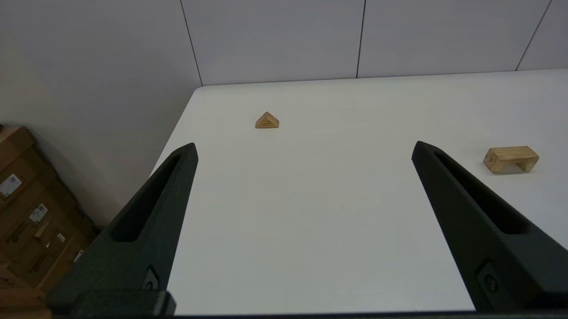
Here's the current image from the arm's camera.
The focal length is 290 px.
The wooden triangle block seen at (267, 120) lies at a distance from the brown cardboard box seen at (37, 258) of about 97.3 cm.
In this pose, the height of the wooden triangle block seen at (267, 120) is 1.8 cm.
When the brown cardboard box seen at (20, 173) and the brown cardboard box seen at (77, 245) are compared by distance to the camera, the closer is the brown cardboard box seen at (20, 173).
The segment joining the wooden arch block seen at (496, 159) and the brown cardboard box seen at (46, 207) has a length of 128.0 cm.
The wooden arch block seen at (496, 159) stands 3.4 cm high.
